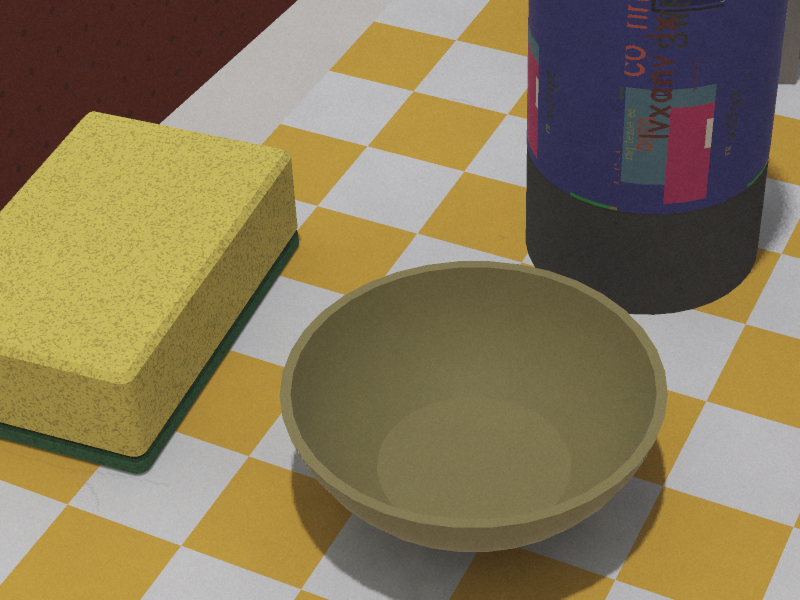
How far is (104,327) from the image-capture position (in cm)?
50.6

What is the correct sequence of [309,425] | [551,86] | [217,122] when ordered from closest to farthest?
[309,425], [551,86], [217,122]

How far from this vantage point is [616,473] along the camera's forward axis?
46.0cm

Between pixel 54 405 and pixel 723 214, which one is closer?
pixel 54 405

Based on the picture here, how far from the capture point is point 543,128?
1.770 ft

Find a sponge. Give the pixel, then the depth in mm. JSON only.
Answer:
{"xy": [132, 282], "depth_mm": 521}

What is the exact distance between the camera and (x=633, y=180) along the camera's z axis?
0.527m

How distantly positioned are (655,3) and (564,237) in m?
0.094

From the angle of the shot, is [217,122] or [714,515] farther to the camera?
[217,122]

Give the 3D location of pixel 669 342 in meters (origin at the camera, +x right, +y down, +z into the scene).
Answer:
(0.083, 0.013, 0.550)

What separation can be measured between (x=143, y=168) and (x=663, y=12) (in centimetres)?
17.4

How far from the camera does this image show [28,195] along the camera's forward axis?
21.84 inches

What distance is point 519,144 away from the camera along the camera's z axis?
632mm

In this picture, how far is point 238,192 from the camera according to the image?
1.811 feet

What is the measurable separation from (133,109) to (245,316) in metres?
0.643

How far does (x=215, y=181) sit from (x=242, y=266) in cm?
2.9

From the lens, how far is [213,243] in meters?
0.533

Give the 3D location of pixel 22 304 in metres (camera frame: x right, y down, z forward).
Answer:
(-0.109, 0.001, 0.515)
